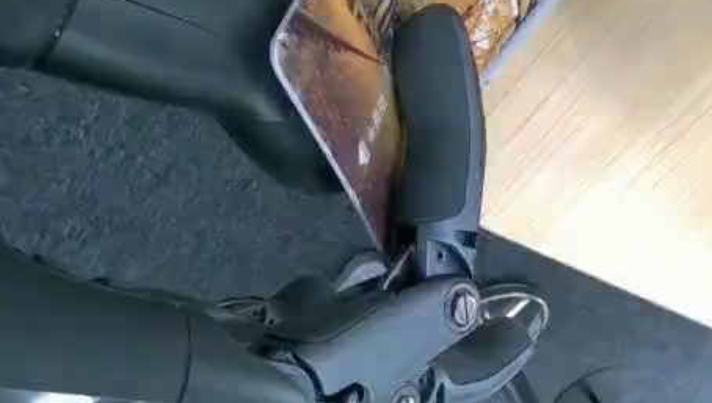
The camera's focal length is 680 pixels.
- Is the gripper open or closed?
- The gripper is open.
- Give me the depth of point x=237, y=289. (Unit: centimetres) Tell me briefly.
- In camera coordinates, point x=237, y=289 has a depth of 139.2 cm.
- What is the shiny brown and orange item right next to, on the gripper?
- It is right next to the dark padded finger of the gripper.
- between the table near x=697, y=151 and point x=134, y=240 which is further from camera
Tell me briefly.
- For the table near x=697, y=151 versus point x=134, y=240, the deeper object is point x=134, y=240.
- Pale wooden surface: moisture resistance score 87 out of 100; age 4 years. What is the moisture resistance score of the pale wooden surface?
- Its moisture resistance score is 87 out of 100.
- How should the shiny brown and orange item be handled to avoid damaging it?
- Grip gently, without crushing or bending
